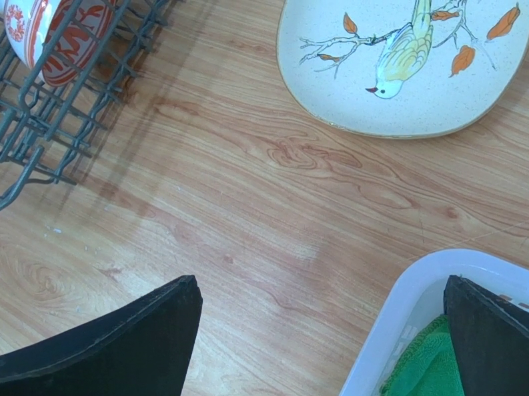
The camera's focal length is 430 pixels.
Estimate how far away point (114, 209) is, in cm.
39.1
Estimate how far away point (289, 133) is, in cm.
36.8
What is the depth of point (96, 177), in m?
0.40
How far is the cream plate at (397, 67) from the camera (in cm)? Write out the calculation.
Actual size ≈ 18.3 cm
Edge pixels: (279, 68), (517, 68)
Apparent size = 517 - 279 = 238 px
Depth = focal length × actual size / apparent size = 430 × 18.3 / 238 = 33.1 cm
